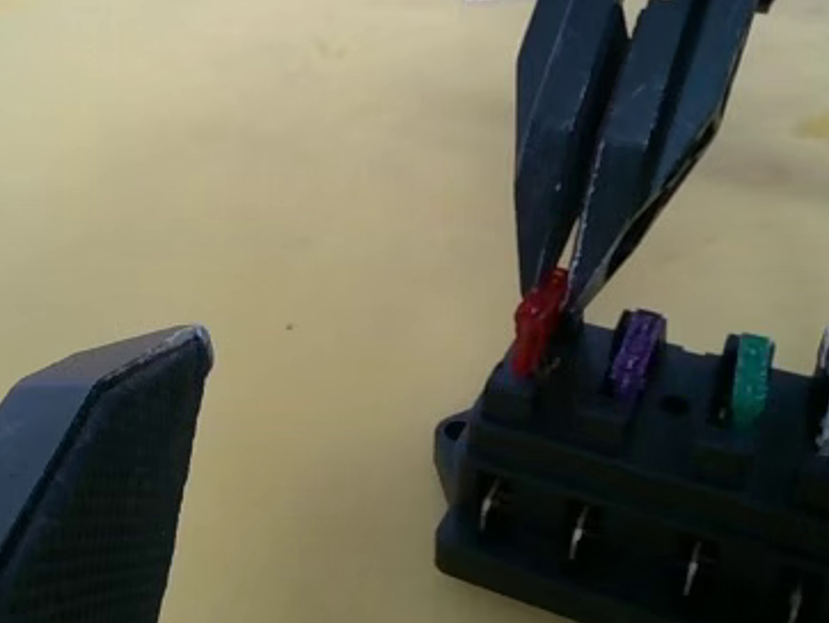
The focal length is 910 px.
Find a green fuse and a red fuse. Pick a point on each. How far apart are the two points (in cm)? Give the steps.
Green fuse: at (754, 351), depth ≈ 15.0 cm
Red fuse: at (539, 312), depth ≈ 15.5 cm
Offset in the image plane ≈ 3.6 cm
Depth offset = 15.5 - 15.0 = 0.5 cm
Straight-line distance = √(offset in the image plane² + depth offset²) = √(3.6² + 0.5²) = 3.6 cm
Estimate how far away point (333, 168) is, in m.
0.265
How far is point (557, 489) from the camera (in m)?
0.150
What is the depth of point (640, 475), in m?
0.145
